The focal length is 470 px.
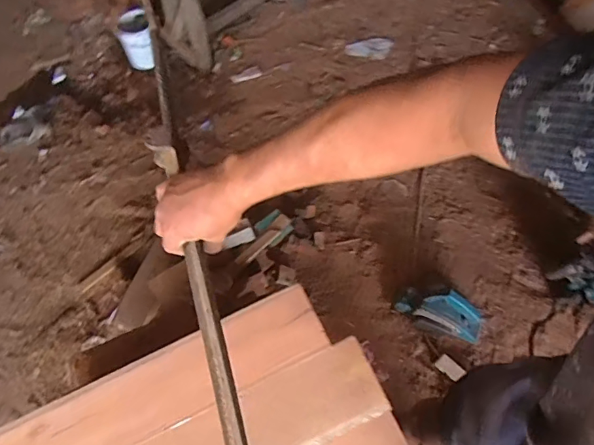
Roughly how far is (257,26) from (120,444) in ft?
7.158

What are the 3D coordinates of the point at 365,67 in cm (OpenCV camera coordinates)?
(32.4, -73.4, 222.4)

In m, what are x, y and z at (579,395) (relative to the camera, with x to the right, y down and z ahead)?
(0.191, 0.117, 0.317)

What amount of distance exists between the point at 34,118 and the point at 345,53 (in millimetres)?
1536

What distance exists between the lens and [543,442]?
0.377 meters

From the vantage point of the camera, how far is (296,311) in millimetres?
706

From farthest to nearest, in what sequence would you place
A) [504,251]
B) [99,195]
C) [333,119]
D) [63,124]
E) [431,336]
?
1. [63,124]
2. [99,195]
3. [504,251]
4. [431,336]
5. [333,119]

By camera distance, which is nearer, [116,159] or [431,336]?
[431,336]

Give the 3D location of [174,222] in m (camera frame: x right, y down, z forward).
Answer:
(-0.133, 0.000, 0.510)

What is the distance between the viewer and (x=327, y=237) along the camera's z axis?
5.605 feet

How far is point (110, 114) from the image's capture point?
2333mm

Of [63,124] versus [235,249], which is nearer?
[235,249]

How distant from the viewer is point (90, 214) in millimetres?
1939

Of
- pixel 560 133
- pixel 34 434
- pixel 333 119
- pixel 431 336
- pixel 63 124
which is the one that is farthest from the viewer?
pixel 63 124

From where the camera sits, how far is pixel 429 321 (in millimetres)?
1458

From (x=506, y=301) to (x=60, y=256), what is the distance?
1682 millimetres

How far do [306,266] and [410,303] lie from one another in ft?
1.250

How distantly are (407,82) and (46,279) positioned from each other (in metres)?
1.816

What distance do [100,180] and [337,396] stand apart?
1.728m

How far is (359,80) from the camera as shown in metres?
2.191

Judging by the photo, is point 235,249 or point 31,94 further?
point 31,94

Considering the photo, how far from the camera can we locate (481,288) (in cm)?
161.0

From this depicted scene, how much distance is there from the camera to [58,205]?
204.0 centimetres
